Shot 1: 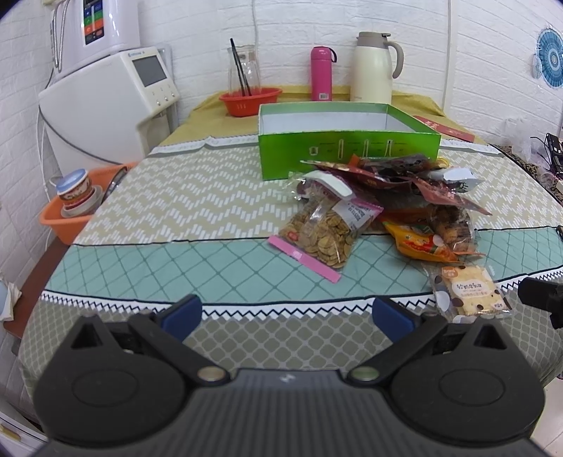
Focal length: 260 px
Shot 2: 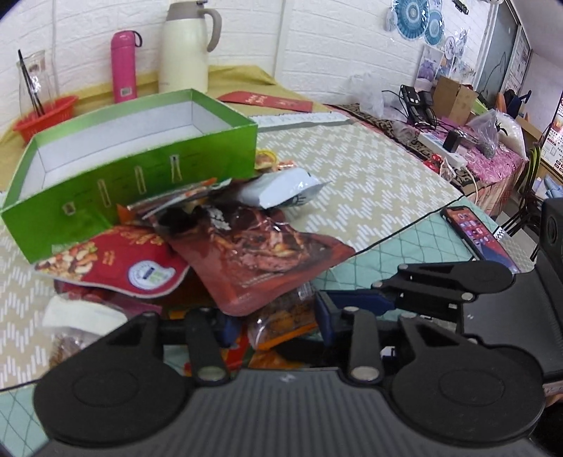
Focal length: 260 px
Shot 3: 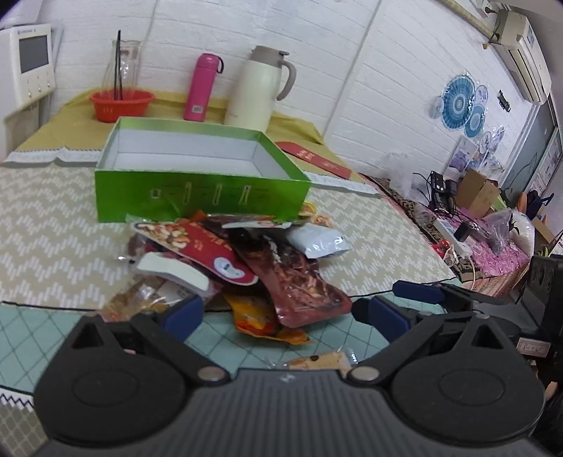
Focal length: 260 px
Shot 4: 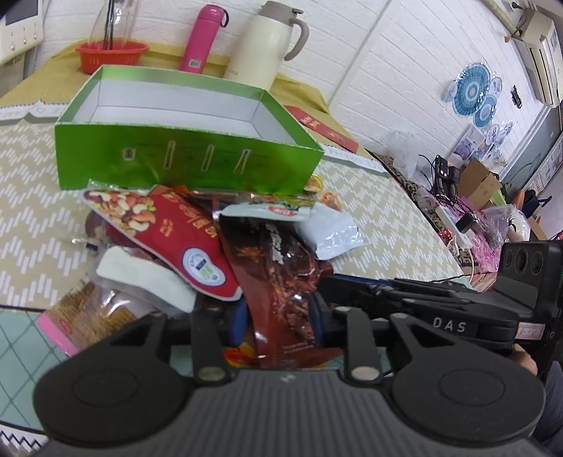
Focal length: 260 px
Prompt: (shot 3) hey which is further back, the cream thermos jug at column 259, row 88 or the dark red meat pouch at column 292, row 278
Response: cream thermos jug

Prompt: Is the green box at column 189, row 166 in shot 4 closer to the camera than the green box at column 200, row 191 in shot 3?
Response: Yes.

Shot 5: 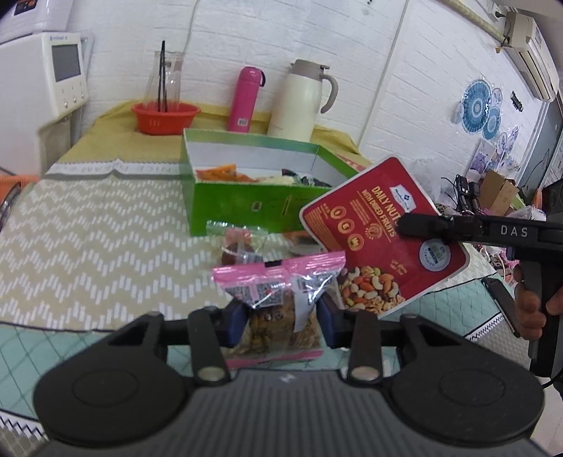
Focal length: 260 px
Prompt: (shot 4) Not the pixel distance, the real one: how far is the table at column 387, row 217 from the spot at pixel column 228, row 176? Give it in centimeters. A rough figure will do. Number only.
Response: 27

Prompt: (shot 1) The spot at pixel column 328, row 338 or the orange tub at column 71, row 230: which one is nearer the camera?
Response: spot at pixel column 328, row 338

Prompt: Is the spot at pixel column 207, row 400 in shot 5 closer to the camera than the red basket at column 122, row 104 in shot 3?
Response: Yes.

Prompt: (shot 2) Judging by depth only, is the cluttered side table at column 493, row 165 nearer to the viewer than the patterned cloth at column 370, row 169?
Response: No.

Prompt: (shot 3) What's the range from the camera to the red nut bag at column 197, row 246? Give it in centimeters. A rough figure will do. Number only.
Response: 21

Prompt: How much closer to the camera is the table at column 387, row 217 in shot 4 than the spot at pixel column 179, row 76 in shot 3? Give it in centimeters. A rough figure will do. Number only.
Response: 20

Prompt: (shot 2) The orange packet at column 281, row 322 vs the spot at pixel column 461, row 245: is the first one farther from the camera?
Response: No.

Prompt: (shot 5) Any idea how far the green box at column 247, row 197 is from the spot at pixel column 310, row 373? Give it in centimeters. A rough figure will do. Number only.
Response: 24

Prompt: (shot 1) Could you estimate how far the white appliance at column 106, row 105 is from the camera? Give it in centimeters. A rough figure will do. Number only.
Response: 54

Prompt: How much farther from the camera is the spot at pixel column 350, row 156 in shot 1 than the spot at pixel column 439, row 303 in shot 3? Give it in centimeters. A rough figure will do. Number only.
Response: 12

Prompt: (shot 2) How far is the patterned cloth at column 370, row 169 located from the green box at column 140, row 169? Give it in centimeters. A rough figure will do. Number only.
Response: 31

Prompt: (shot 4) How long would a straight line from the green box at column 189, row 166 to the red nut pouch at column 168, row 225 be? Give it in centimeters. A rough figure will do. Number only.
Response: 10

